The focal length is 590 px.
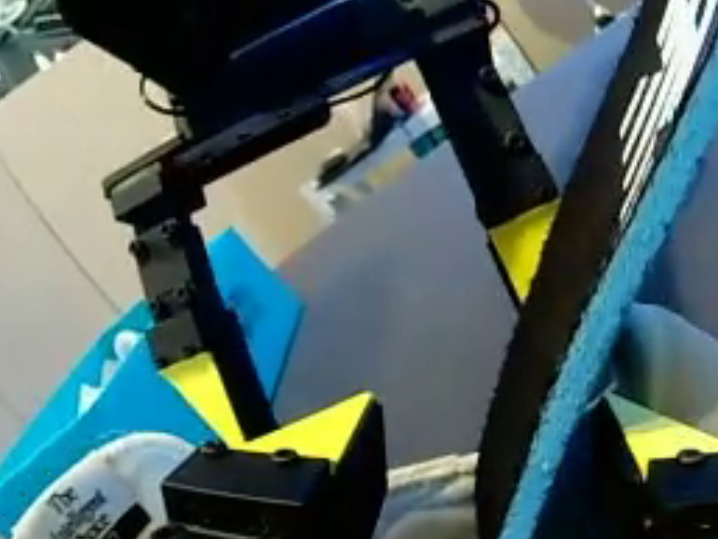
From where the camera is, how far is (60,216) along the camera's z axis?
2.363m

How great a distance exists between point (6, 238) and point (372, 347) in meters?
2.225

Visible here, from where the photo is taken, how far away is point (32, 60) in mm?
6549

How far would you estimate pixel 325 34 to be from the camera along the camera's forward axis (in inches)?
6.27

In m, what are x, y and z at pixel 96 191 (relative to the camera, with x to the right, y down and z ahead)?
(-1.188, -0.299, 2.450)

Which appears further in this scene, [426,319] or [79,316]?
[79,316]

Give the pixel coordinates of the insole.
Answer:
[643,121]

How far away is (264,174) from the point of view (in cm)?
267.4

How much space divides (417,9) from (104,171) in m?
2.633

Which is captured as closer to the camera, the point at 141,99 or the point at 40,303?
the point at 40,303

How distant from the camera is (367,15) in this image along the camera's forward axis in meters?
0.154

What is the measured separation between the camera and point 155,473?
0.530ft

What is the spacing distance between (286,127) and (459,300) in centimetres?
31.1

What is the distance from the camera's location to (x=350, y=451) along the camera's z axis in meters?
0.104

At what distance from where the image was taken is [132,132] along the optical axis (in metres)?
2.551

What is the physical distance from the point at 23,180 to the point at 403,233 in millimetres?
2220

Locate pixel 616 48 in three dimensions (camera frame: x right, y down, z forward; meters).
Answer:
(0.353, -0.306, 0.725)

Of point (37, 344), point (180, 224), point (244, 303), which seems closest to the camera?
point (180, 224)
